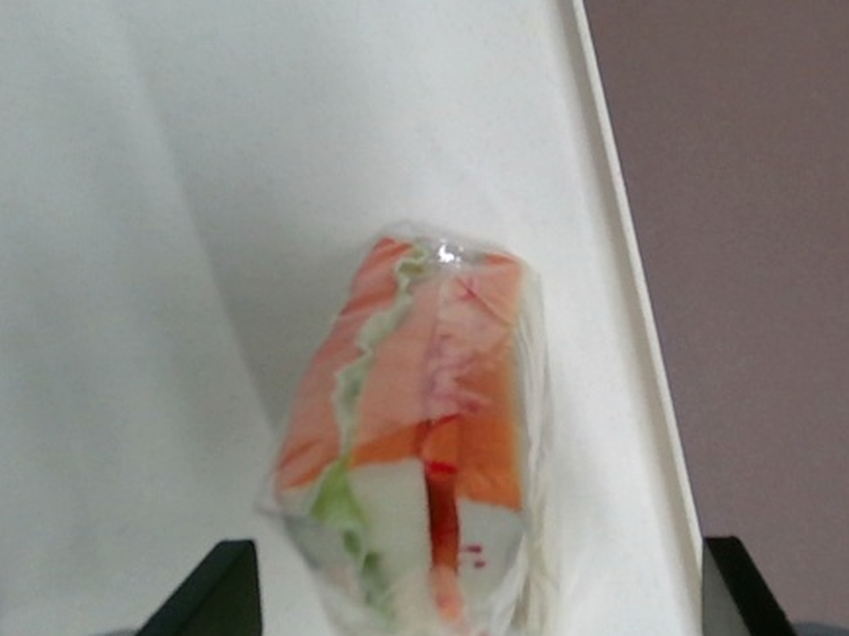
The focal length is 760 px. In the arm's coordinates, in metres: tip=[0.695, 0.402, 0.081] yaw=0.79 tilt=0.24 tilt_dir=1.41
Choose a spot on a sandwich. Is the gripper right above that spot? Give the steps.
Sandwich: at (419, 492)
Going straight down, the gripper lands at: (487, 545)
Offset right in the image: about -0.014 m
Offset up in the image: about 0.018 m
Image right, in the arm's axes = (cos(yaw), sin(yaw)) = (cos(0.79), sin(0.79)) = (0.704, 0.710)
Image up, in the arm's axes = (-sin(yaw), cos(yaw)) = (-0.710, 0.704)
Move = offset right * image right + offset up * image up = -0.014 * (0.704, 0.710) + 0.018 * (-0.710, 0.704) = (-0.023, 0.003) m
Target = tip + move = (0.695, 0.402) + (-0.023, 0.003) = (0.672, 0.405) m
Distance to move = sqrt((-0.023)^2 + 0.003^2) = 0.023 m
Lined up (within 0.02 m)? 0.023 >= 0.02, so no
